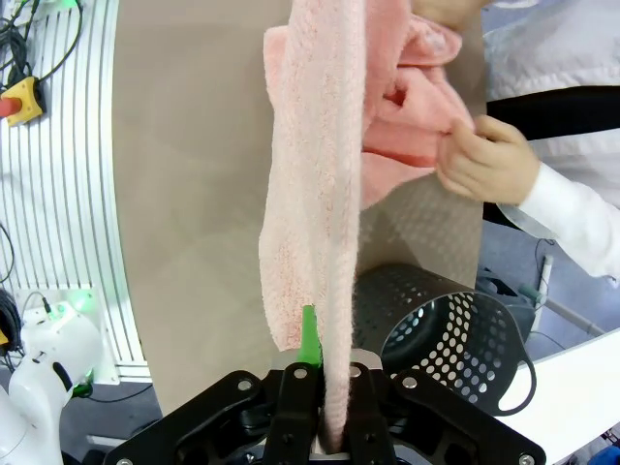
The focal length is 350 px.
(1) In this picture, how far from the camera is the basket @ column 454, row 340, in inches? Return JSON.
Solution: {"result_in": 21.4}
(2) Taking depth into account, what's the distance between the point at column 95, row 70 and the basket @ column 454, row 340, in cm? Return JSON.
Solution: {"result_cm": 82.4}
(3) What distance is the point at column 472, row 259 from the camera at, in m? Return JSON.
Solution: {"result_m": 0.580}
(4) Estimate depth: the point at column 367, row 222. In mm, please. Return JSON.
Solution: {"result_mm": 532}
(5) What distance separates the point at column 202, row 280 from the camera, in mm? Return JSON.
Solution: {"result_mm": 514}
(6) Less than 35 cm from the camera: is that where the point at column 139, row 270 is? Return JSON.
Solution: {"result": false}
